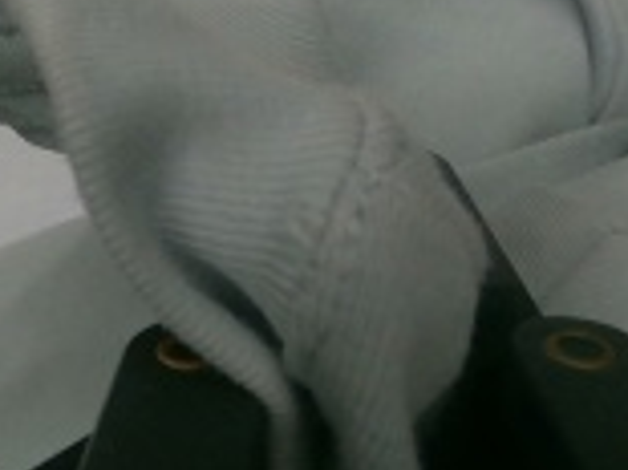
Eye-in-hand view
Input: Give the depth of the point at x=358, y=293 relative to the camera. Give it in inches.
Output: 2.9
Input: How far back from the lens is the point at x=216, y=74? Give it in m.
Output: 0.075
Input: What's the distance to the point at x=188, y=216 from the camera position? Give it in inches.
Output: 3.0
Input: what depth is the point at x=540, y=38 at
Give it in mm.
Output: 196
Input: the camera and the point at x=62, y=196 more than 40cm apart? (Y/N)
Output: N
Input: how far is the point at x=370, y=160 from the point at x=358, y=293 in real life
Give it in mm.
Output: 11
